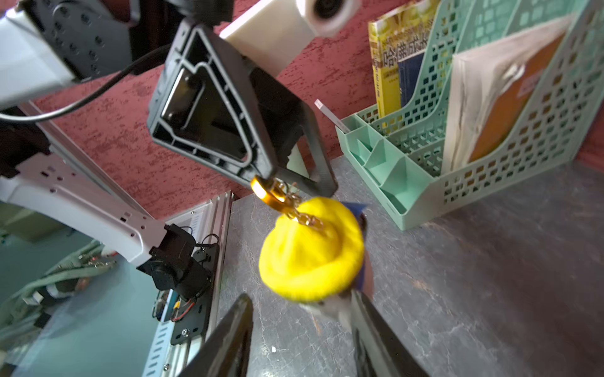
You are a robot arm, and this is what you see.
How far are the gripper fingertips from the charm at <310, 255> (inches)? 0.8 inches
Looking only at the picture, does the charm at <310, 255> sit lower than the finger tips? no
